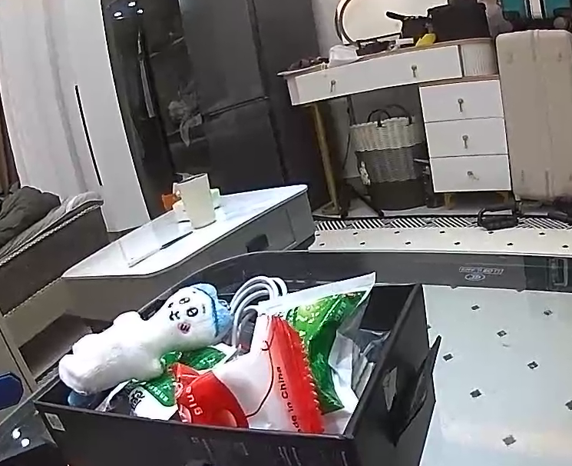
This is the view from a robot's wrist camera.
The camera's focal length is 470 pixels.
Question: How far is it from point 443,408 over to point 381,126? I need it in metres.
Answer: 1.47 m.

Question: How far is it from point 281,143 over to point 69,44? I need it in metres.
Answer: 2.16 m.

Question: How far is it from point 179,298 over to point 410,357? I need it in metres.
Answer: 0.12 m.

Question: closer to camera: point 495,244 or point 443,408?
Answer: Point 443,408.

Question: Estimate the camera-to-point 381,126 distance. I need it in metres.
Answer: 2.04 m.

